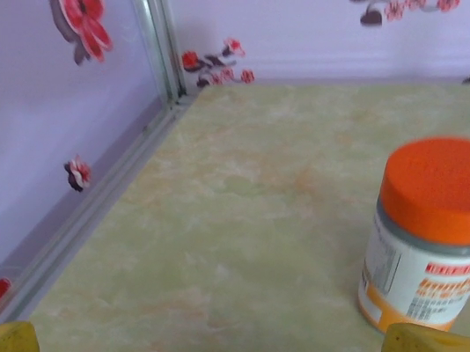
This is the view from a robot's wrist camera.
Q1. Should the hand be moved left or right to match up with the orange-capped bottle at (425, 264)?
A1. The orange-capped bottle at (425, 264)? right.

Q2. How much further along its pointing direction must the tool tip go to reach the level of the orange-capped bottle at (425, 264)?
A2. Approx. 5.3 cm.

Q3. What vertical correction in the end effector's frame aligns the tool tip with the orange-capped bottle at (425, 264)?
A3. Go 2.1 cm down.

